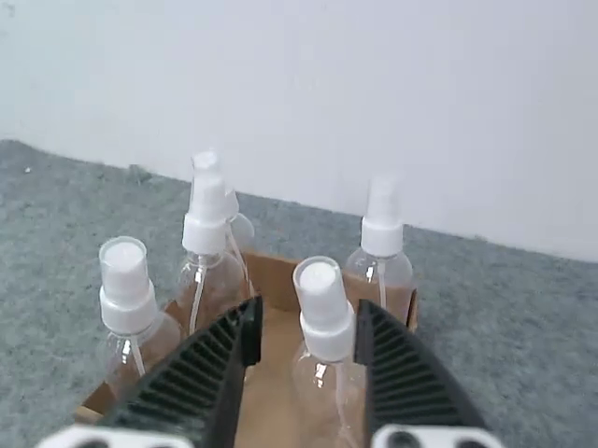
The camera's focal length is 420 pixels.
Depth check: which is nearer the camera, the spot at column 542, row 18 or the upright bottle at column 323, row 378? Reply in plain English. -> The upright bottle at column 323, row 378 is the nearer one.
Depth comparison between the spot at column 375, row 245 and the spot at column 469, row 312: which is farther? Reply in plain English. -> I think the spot at column 469, row 312.
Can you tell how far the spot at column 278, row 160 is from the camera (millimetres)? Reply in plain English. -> Approximately 466 mm.
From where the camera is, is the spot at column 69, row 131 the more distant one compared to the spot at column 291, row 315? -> Yes
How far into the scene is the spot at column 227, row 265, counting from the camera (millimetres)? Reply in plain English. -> Roughly 249 mm from the viewpoint.
